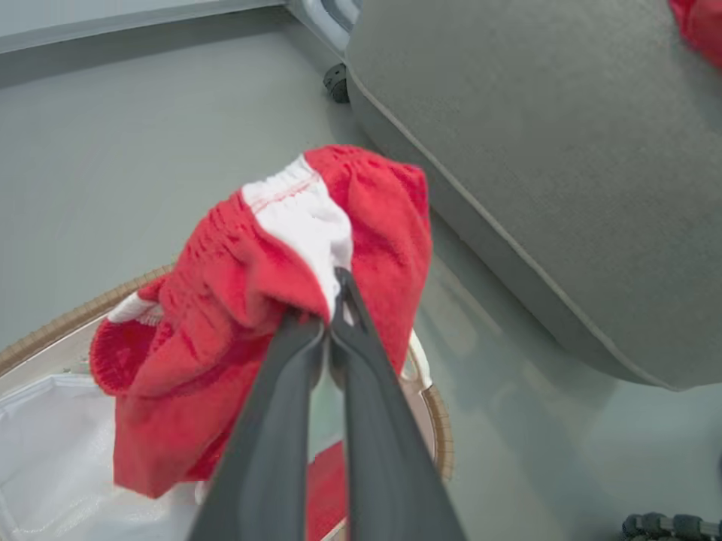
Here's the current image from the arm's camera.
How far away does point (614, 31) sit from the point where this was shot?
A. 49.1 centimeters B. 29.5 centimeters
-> B
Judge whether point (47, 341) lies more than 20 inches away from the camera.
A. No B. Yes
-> A
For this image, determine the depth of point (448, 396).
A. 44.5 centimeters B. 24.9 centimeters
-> A
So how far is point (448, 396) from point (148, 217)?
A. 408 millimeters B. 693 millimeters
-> A
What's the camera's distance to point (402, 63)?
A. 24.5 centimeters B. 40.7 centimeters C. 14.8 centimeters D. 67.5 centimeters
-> B
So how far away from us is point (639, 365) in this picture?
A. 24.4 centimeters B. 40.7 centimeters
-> B
